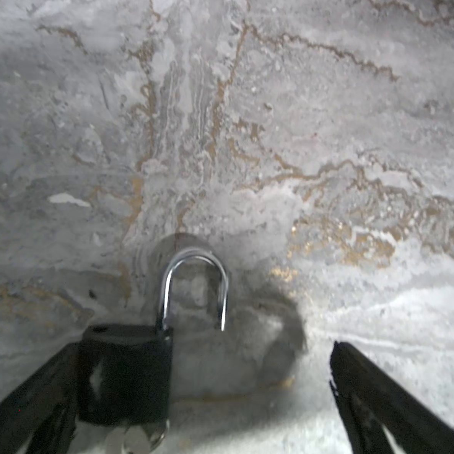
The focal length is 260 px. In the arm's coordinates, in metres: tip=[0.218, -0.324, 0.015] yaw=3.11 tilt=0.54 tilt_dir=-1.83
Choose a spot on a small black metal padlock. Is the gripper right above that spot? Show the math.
Small black metal padlock: at (125, 354)
Spot straight below the gripper: (204, 350)
Gap right in the image ~ -0.030 m
Gap up in the image ~ 0.005 m
Image right, in the arm's axes = (cos(yaw), sin(yaw)) = (cos(3.11), sin(3.11)) = (-1.000, 0.032)
Image up, in the arm's axes = (-sin(yaw), cos(yaw)) = (-0.032, -1.000)
Move = gap right * image right + gap up * image up = -0.030 * (-1.000, 0.032) + 0.005 * (-0.032, -1.000) = (0.030, -0.006) m
Goal = tip + move = (0.218, -0.324) + (0.030, -0.006) = (0.248, -0.330) m
Length of the move = sqrt(0.030**2 + (-0.006)**2) = 0.031 m
Lined up (within 0.02 m)? 0.031 >= 0.02, so no
